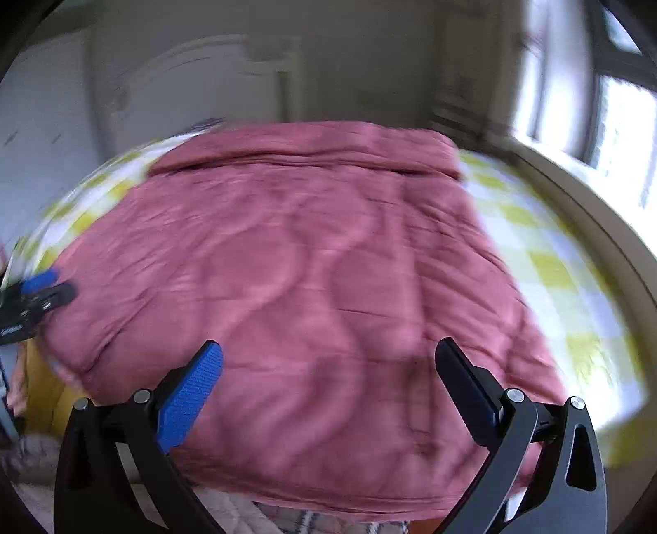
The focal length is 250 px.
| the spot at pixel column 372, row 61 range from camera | 931mm |
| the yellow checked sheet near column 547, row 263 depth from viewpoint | 205mm |
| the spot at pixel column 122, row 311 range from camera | 141mm |
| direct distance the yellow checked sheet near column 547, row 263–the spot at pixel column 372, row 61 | 1240mm |
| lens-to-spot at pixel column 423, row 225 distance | 215mm |
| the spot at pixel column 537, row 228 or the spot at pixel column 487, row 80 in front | the spot at pixel column 537, row 228 |
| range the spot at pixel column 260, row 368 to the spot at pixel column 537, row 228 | 366mm |
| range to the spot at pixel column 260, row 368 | 120mm |
